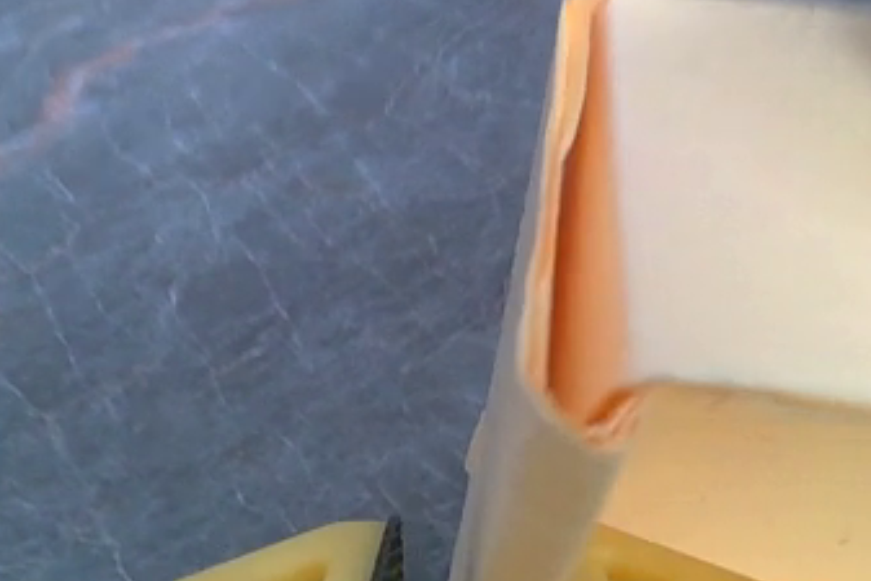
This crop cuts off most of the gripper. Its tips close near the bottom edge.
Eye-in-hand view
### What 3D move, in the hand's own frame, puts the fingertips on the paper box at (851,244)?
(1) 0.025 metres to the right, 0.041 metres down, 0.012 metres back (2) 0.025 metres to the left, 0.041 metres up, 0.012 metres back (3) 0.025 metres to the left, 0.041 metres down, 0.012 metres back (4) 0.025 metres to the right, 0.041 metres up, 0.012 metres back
(4)

